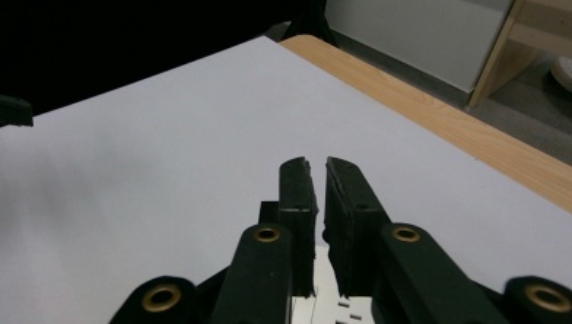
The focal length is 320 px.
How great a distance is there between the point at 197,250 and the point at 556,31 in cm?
141.5

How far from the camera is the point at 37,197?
1.054 ft

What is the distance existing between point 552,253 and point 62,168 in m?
0.487

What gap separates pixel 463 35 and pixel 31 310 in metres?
1.551

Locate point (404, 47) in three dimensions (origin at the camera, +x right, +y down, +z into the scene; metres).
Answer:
(0.576, -0.554, 1.526)

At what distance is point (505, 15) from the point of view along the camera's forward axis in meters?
1.166

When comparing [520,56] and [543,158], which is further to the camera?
[520,56]

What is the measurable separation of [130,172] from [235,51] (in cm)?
28.6

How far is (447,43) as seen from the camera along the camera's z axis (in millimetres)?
1370

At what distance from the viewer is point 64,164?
35.5 centimetres

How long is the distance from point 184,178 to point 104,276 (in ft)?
0.378

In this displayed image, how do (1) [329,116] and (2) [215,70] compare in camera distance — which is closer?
(1) [329,116]

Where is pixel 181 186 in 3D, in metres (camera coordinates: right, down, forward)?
(-0.108, 0.025, 0.329)

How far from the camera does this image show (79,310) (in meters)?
0.242

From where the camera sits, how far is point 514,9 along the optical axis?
3.741ft

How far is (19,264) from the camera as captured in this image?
0.885ft

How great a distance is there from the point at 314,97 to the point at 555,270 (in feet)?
1.020

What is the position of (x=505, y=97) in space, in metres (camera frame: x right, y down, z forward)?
(1.056, -0.312, 1.506)

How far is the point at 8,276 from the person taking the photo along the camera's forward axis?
26.3cm

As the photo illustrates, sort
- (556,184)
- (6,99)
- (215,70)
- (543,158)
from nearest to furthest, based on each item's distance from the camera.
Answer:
(6,99), (556,184), (543,158), (215,70)

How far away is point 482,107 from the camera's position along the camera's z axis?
4.779 feet

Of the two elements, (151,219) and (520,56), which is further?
(520,56)

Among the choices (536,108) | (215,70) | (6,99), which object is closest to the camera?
(6,99)
